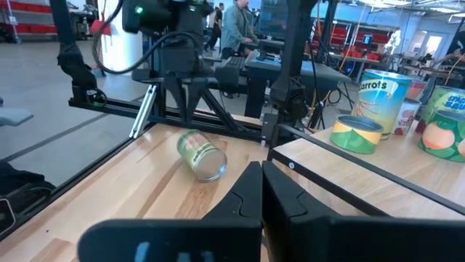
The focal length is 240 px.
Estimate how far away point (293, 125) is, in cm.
61.1
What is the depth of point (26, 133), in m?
2.073
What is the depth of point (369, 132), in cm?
31.0
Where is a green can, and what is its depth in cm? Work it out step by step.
Pixel: (441, 143)
Edges: (441, 110), (441, 158)
Span in the image = 158 - 110 = 48 px
Physical span ≈ 6.9 cm
Distance from the camera = focal length * physical span / span in the image = 240 * 6.9 / 48 = 34.5 cm
